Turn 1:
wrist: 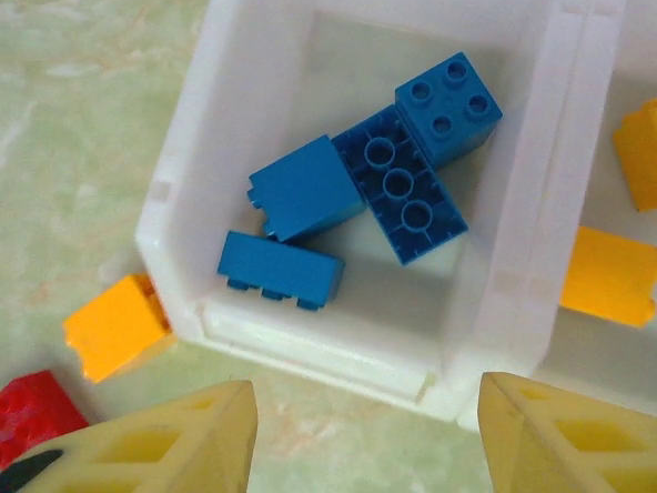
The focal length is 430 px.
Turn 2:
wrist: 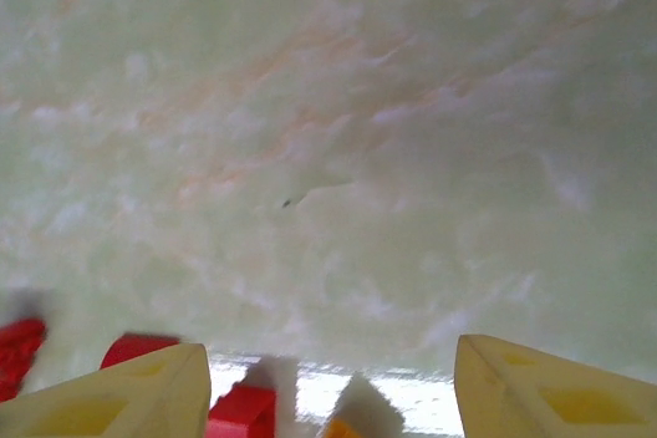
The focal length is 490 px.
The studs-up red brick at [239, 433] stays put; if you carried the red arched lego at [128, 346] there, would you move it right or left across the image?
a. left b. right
b.
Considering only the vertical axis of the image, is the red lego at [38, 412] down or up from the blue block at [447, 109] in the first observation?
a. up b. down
b.
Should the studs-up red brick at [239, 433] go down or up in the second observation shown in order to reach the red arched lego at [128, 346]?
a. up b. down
a.
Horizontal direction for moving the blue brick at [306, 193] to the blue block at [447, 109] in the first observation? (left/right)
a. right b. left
a.
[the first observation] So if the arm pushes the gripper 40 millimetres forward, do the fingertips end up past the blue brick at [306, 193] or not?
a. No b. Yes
a.
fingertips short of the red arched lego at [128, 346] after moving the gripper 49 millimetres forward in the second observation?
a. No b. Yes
b.
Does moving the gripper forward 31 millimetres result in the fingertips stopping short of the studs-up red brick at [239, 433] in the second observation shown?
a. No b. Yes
b.
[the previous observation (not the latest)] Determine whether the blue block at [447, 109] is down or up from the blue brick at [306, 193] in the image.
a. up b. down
a.
